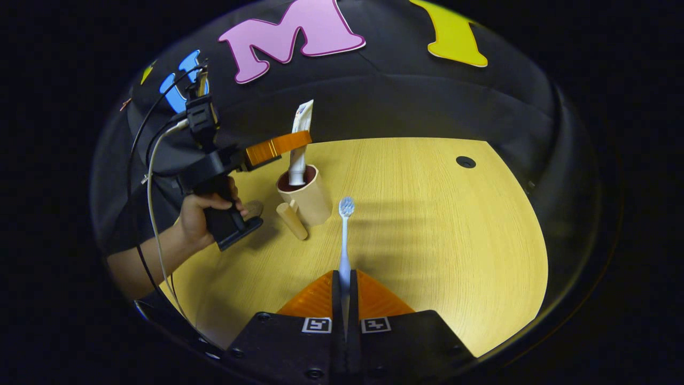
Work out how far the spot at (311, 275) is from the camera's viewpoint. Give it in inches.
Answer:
Maybe 10.0 in.
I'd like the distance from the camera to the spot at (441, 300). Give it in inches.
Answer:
It's about 6.8 in away.
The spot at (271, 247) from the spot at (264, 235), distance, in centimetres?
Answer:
Roughly 4.5 cm.
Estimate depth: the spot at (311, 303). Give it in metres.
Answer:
Close to 0.086 m.
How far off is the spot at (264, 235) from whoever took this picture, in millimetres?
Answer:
I'd estimate 340 mm.
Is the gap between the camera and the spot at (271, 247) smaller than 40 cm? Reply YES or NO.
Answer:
YES
